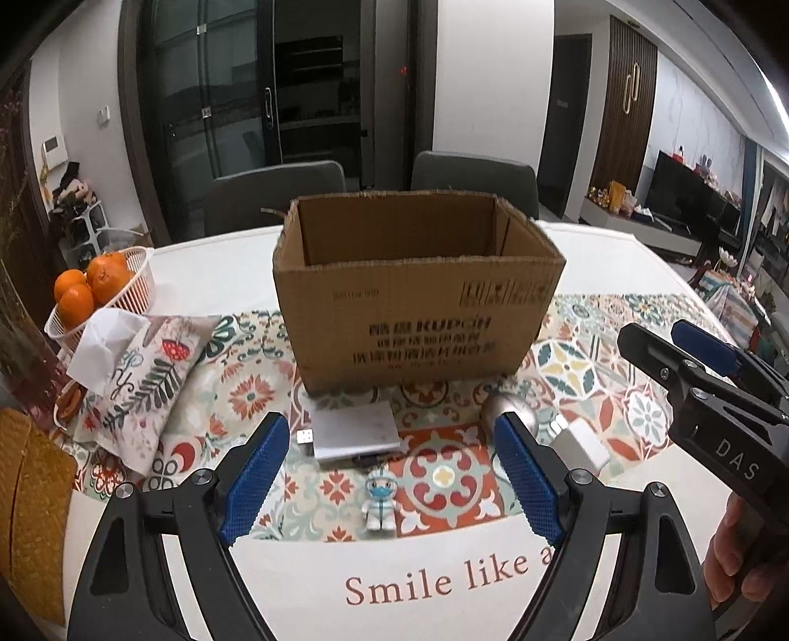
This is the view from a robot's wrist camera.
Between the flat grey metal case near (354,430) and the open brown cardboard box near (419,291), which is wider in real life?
the open brown cardboard box

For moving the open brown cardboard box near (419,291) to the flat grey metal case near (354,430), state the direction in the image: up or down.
down

